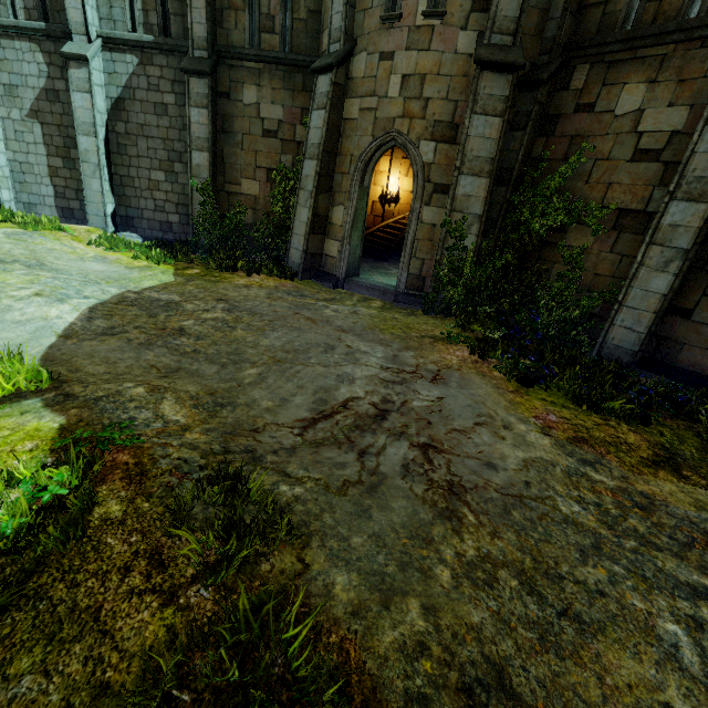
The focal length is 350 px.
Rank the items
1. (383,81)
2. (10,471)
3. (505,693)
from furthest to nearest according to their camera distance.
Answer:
(383,81) → (10,471) → (505,693)

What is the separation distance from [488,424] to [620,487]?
146 cm

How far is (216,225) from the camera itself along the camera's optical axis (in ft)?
37.7

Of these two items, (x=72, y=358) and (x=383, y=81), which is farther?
(x=383, y=81)

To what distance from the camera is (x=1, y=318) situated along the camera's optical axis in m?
5.14

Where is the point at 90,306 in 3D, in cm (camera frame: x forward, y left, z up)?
(589, 439, 78)

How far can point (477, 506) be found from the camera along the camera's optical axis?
330 centimetres

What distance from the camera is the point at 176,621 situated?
72.6 inches

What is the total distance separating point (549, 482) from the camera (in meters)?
3.73

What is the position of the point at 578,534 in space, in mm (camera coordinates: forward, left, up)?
(3158, -1999, -1614)

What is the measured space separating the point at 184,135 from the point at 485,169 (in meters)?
9.42

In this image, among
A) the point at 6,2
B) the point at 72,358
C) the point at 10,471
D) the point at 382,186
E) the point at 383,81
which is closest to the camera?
the point at 10,471

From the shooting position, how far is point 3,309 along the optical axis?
5.31 m

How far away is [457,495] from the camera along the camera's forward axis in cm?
337

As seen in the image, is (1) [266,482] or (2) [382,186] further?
(2) [382,186]

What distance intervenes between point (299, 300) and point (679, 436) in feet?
24.2

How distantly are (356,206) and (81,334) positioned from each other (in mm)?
7088

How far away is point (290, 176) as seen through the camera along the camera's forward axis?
36.8 ft

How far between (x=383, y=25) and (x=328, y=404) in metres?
9.03

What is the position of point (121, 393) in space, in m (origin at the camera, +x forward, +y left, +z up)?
(3.77, 2.48, -0.42)

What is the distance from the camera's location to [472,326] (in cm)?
713

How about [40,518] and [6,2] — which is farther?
[6,2]

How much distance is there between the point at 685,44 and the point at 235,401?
9696 millimetres
